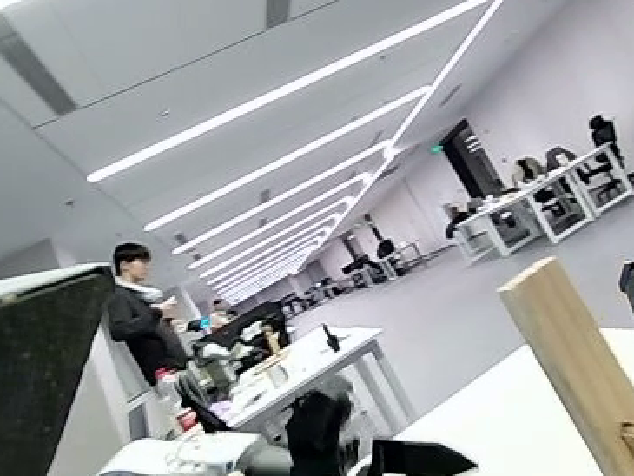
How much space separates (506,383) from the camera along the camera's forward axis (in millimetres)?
816

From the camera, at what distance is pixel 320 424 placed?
1.123ft

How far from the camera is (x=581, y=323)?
0.257 metres

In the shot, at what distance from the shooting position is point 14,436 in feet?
0.235

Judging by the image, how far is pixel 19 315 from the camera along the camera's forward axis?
0.239ft

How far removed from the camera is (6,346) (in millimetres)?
70

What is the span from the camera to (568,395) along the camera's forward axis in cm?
25.1
